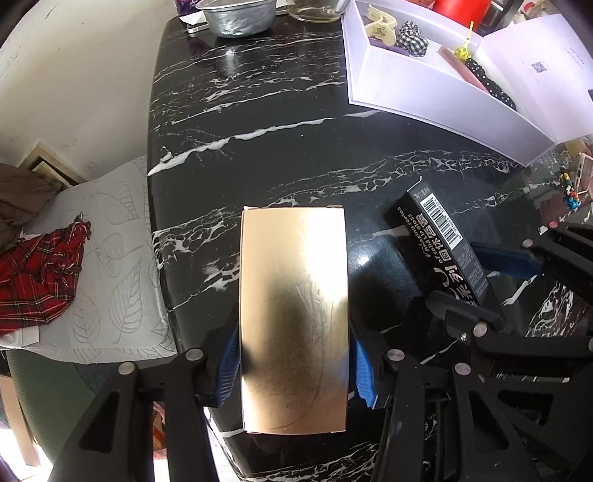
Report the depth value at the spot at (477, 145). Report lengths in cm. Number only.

16

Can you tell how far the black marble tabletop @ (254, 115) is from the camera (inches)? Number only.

6

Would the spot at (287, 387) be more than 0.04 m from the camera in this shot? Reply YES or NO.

YES

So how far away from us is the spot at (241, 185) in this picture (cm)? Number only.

14

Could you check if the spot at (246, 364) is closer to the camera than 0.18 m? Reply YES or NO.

YES

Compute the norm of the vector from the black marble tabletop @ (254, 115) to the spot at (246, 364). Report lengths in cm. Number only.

16

